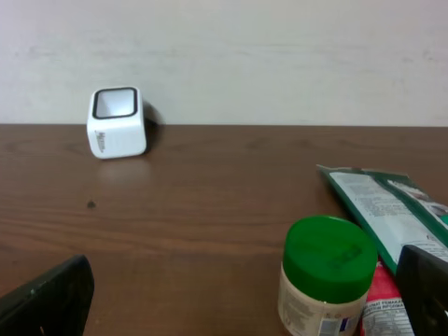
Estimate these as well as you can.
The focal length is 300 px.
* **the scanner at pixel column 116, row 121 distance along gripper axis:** 0.389 m
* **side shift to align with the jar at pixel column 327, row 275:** 0.058 m right
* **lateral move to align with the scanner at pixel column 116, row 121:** 0.195 m left
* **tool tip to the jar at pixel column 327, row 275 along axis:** 0.078 m
